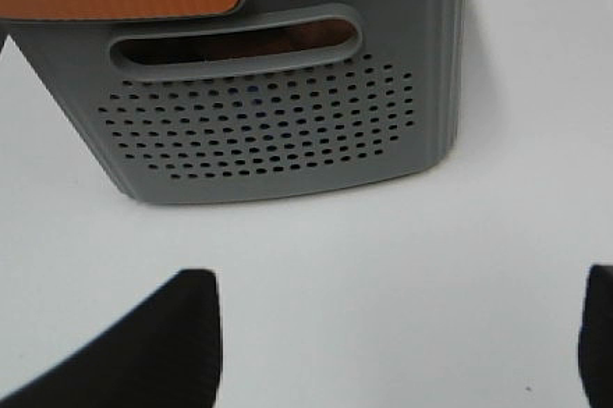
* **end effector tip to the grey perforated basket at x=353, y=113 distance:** 27.4 cm
